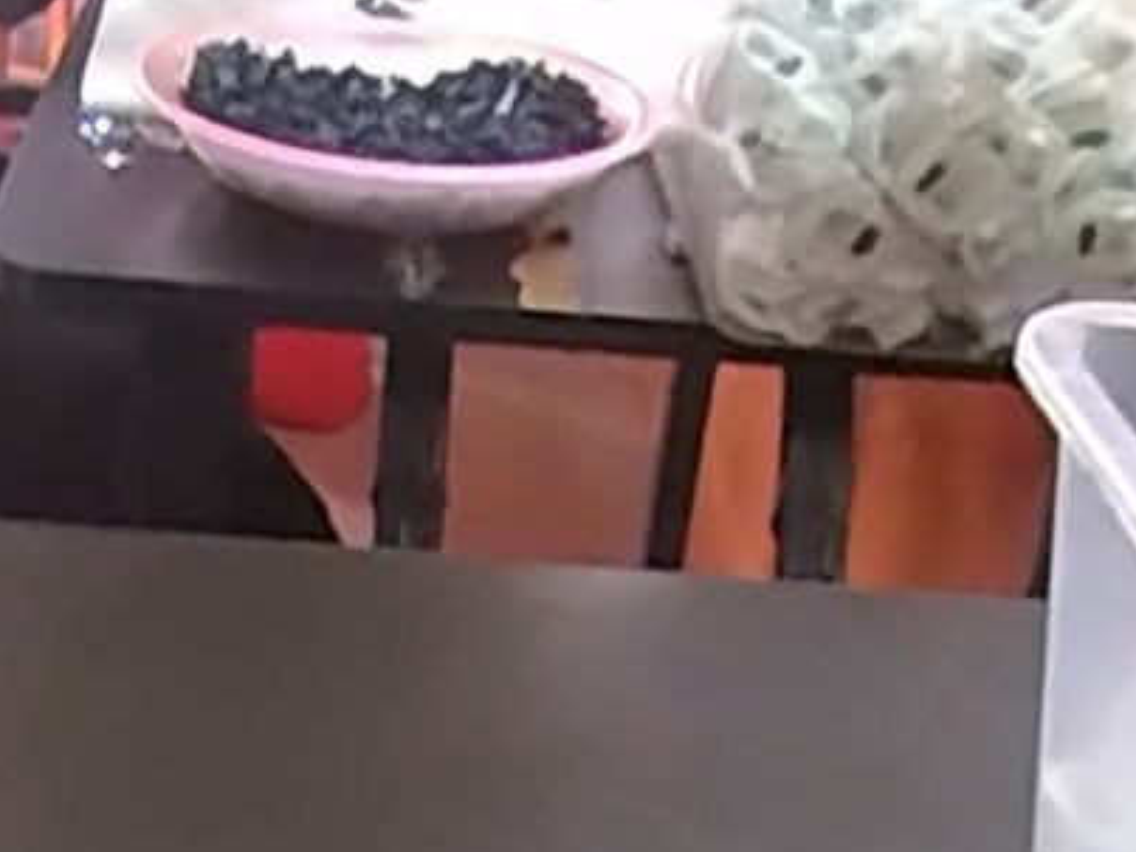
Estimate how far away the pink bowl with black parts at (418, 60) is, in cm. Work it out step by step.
Edges: (141, 89), (653, 132)
Actual span ~ 18.5 cm
Span in pixels = sqrt((653 - 141)**2 + (132 - 89)**2) = 514 px
Focal length ~ 2090 px
Distance = focal length * actual span / span in pixels = 2090 * 18.5 / 514 = 75.2 cm
